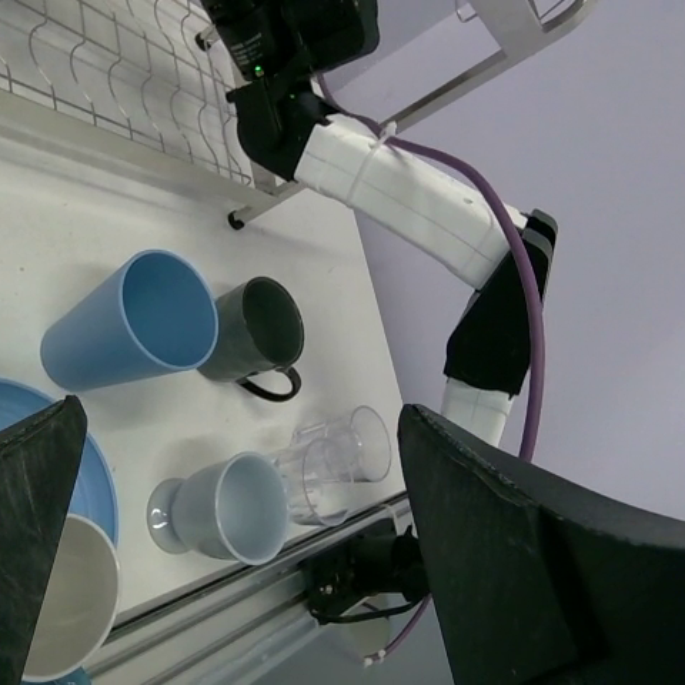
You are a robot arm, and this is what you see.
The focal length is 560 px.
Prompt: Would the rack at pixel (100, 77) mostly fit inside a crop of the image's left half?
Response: yes

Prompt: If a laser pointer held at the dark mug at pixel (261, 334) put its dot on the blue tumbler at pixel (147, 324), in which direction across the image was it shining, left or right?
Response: left

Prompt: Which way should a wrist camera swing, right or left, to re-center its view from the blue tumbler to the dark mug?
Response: right

